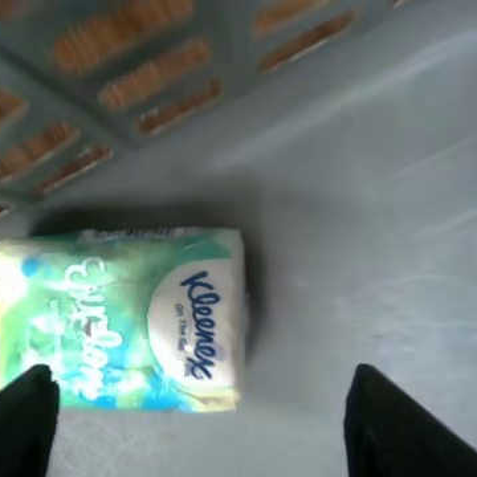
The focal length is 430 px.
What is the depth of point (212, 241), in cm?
11.1
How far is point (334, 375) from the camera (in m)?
0.133
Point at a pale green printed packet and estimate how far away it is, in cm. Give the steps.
Pixel: (121, 305)
Endpoints: (118, 232), (118, 407)
Size in the image = 407 − 232 = 175 px
Actual size ≈ 4.8 cm
Depth = focal length × actual size / size in the image = 430 × 4.8 / 175 = 11.8 cm
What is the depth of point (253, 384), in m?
0.138
